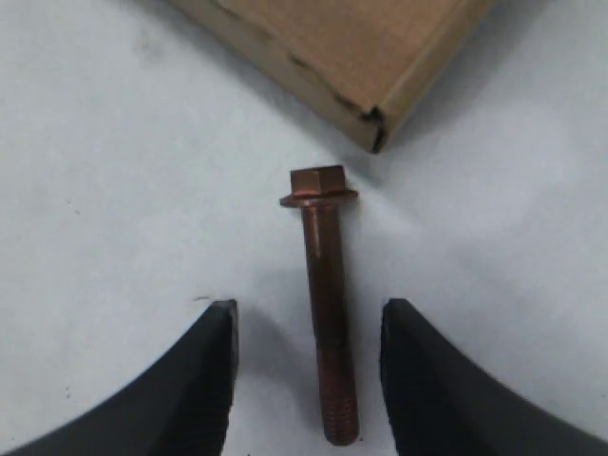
If I'm looking through this camera, how far away is the copper bolt at (325,313), in inches? Return JSON.
Answer: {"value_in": 4.8}
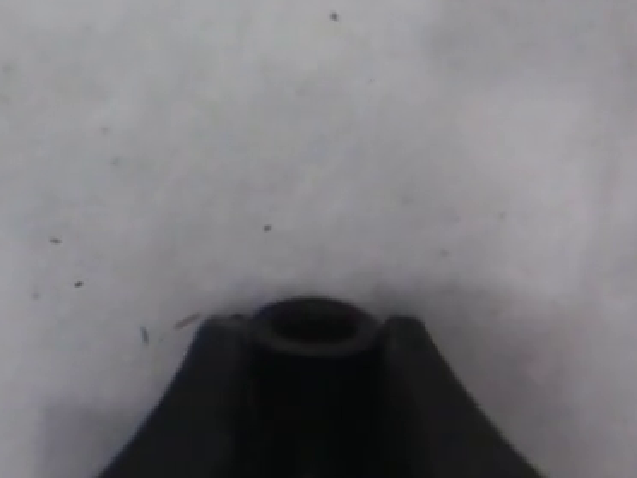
If I'm looking through this camera, how far away is the point at (384,141), in inches? Return JSON.
Answer: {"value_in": 4.4}
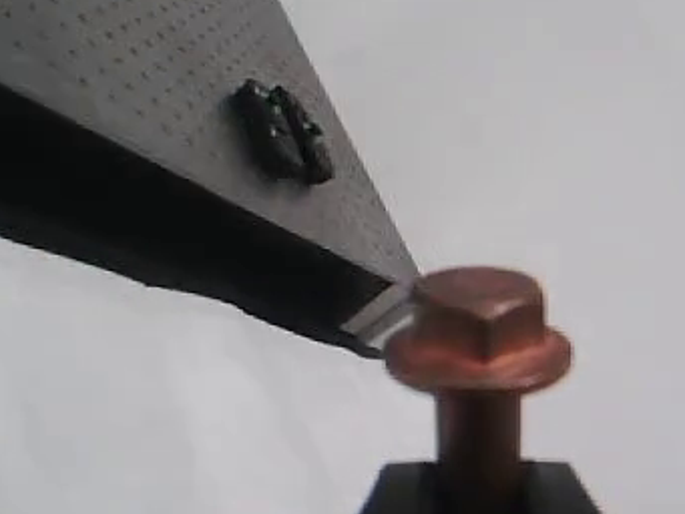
If I'm looking through this camera, how far away is the bolt at (477,356), in inches? Return JSON.
Answer: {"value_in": 3.8}
